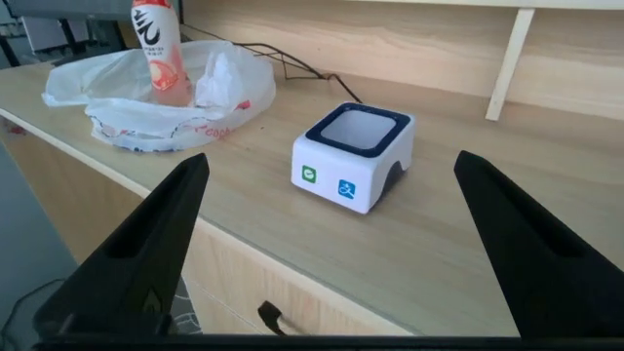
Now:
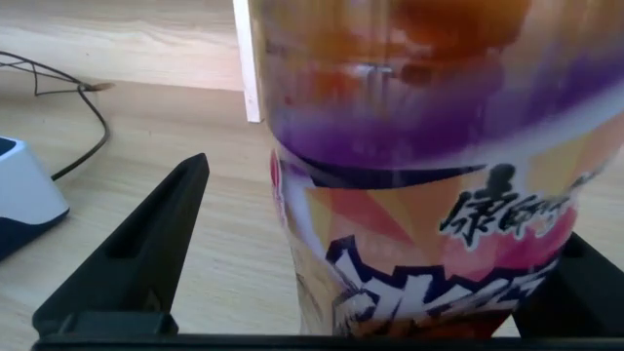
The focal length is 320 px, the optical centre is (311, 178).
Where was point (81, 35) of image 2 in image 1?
[320, 34]
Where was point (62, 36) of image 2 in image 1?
[303, 34]
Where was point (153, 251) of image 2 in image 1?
on the gripper
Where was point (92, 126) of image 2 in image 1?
hidden
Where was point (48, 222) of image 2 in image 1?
[403, 171]
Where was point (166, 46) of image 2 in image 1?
[397, 49]
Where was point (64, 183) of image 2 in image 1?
hidden
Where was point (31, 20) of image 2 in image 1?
[281, 21]
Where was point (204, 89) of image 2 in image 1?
[420, 86]
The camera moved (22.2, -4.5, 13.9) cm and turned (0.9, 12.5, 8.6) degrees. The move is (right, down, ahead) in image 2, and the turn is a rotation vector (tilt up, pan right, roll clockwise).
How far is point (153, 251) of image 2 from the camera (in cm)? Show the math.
Same point in image 1: it moves with the camera, so can't triangulate
Depth by eye: about 7.8 cm
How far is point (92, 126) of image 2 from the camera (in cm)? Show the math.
Same point in image 1: hidden, so can't triangulate
Depth by eye: about 40.8 cm
